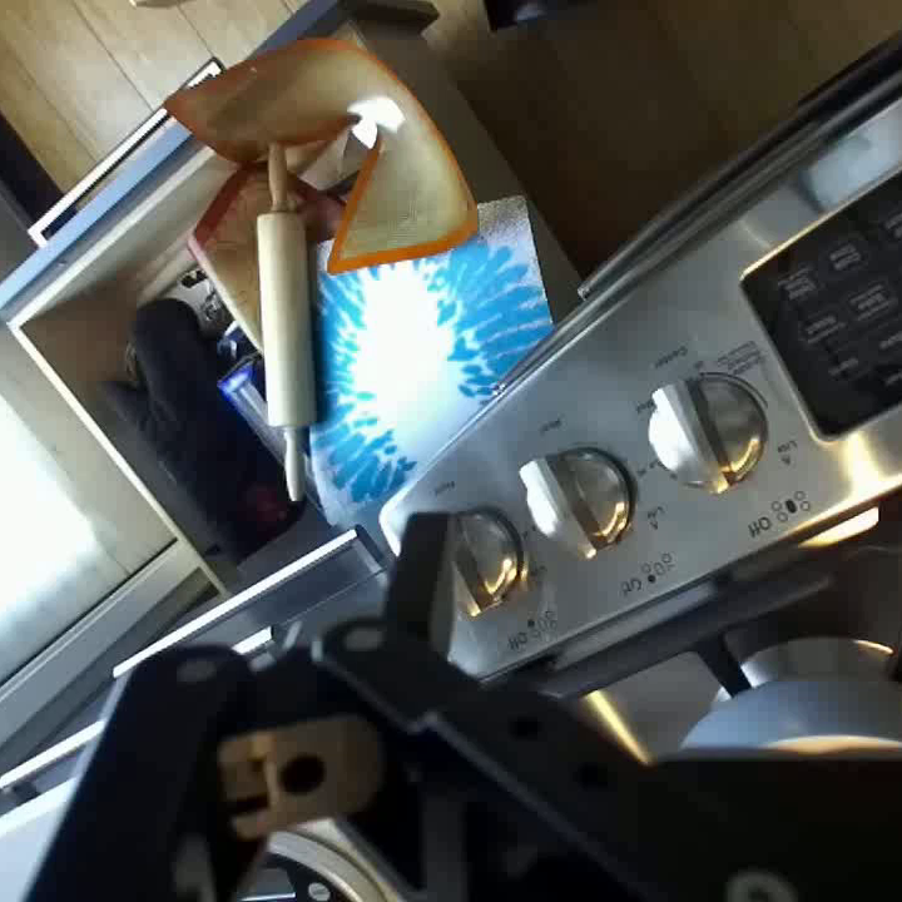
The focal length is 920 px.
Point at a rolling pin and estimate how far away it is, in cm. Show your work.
Position in the image: (288, 318)
Endpoints: (278, 145), (294, 500)
Span in the image = √((294 - 278)² + (500 - 145)²) = 355 px
Physical span ≈ 46.9 cm
Distance = focal length × physical span / span in the image = 920 × 46.9 / 355 = 121.5 cm
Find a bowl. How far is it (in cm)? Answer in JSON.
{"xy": [843, 725], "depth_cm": 36.8}
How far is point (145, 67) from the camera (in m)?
1.37
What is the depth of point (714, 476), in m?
0.42
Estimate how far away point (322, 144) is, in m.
1.25
